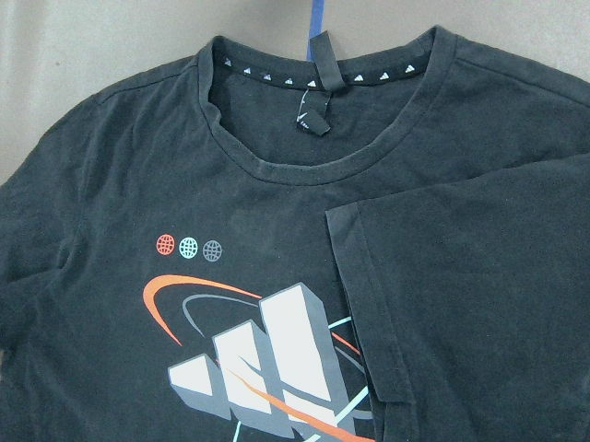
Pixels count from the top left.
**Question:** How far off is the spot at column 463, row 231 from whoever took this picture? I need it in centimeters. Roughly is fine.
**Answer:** 29 cm

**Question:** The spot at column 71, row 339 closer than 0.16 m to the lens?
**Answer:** No

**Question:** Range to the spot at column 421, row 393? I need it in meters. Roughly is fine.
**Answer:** 0.28 m

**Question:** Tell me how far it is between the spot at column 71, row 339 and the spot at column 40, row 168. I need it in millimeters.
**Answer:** 172 mm

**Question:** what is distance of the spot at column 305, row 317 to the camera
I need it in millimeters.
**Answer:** 322 mm

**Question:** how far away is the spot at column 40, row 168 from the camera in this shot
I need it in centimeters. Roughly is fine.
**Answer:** 42 cm

